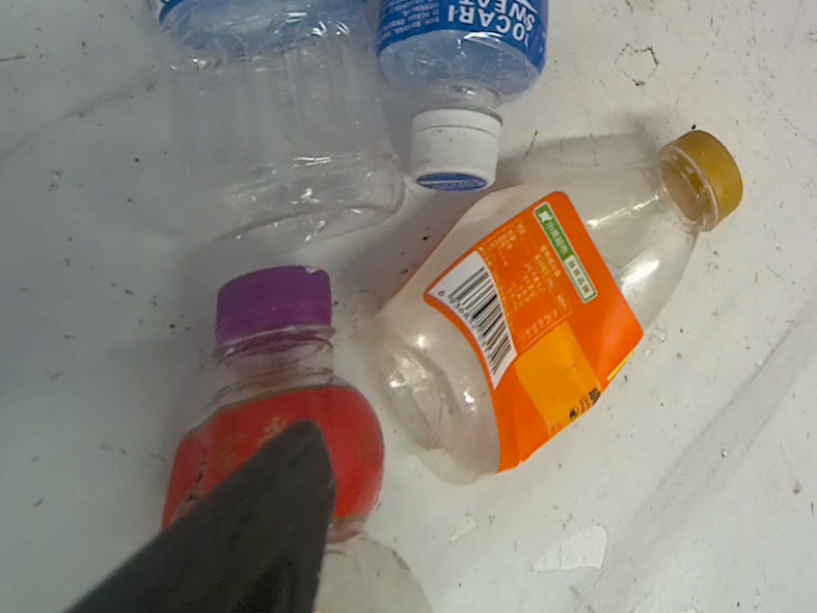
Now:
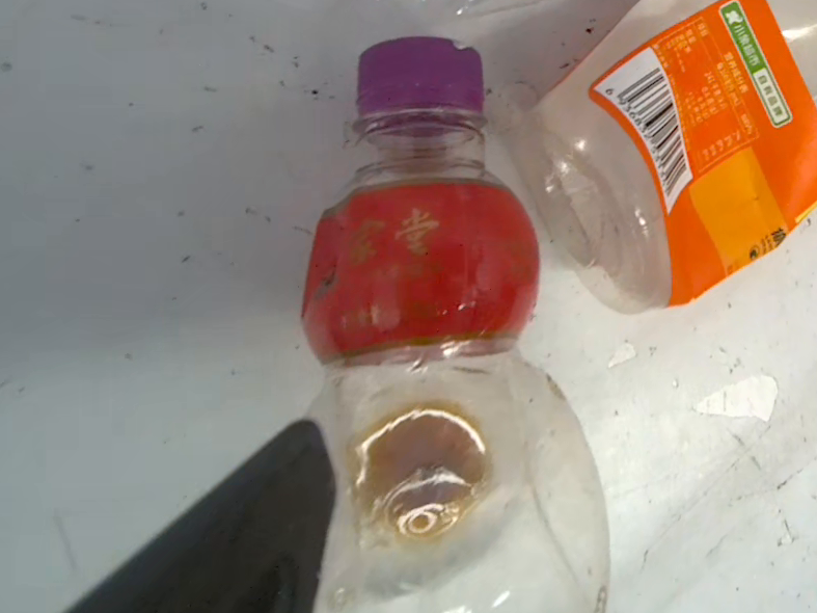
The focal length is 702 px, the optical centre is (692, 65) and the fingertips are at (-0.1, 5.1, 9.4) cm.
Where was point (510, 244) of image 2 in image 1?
[357, 437]
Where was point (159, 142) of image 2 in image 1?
[16, 393]
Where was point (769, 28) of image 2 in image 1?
[574, 221]
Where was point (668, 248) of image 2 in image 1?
[495, 420]
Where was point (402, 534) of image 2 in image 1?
out of view
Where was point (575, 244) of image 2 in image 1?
[417, 430]
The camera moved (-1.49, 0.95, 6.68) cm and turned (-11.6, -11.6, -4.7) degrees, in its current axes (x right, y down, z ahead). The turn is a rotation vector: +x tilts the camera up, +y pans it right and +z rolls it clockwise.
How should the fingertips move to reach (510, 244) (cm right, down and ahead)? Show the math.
Same point in image 1: (357, 437)
Lens distortion: small, but non-square pixels can throw off triangulation
Depth by eye: about 16.9 cm
Right of the camera: about -4.4 cm
Down from the camera: about 4.0 cm
Offset = (right, down, depth) - fingertips = (-4.4, 4.0, 16.9) - (-0.1, 5.1, 9.4) = (-4.3, -1.1, 7.5) cm
If I closed now, would that point be between the fingertips? no
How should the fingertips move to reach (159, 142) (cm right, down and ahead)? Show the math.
Same point in image 1: (16, 393)
Lens distortion: small
With the camera's turn undone = (16, 393) rotated by (11.6, 11.6, 4.7) degrees = (262, 160)
Shift in x = 262 - 159 = 103 px
Pixels from centre = 262 - 692 = -430 px
Depth = (focal length * move right - pixels from centre * move ahead) / shift = (702 * (-1.49) - (-430) * 6.68) / 103 = (-1045.98 - (-2872.4)) / 103 = 1826.42 / 103 = 17.7 cm
Right of the camera = (x - centre x) * depth / focal length = (159 - 692) * 17.7 / 702 = -13.4 cm
Down from the camera = (y - centre y) * depth / focal length = (142 - 65) * 17.7 / 702 = 1.9 cm
Offset = (right, down, depth) - fingertips = (-13.4, 1.9, 17.7) - (-0.1, 5.1, 9.4) = (-13.3, -3.2, 8.3) cm
If I closed now, would that point be between the fingertips? no
